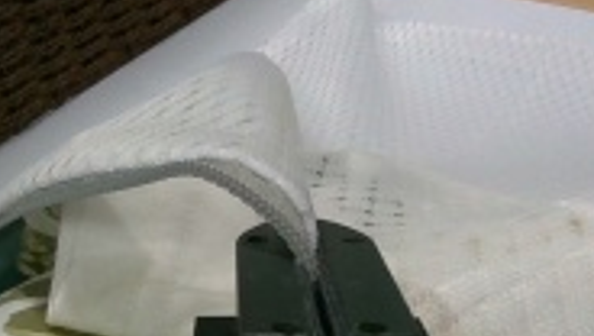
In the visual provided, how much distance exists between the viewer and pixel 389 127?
32.5cm

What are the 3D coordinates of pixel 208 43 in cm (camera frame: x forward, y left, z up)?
(40.2, 5.1, 7.0)

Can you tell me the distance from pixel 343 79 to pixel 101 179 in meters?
0.236

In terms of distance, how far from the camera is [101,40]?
1.203ft

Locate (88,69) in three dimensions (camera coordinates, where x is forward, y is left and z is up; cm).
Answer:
(36.4, 10.9, 5.1)

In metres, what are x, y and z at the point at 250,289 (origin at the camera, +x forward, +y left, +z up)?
(0.088, 0.006, -0.015)

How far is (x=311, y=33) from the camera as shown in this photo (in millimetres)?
364

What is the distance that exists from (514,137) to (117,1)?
8.23 inches

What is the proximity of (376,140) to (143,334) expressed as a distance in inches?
8.25

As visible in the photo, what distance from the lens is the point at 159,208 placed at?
0.146m

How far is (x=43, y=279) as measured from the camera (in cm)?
13.7

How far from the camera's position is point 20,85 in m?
0.332

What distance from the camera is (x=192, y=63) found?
0.386 meters

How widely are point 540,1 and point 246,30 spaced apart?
173mm

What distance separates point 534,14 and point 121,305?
0.344 metres

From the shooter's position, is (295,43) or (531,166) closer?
(531,166)

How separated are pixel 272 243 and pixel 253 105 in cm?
5.4

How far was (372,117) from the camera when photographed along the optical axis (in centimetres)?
32.6

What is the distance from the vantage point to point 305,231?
0.099m
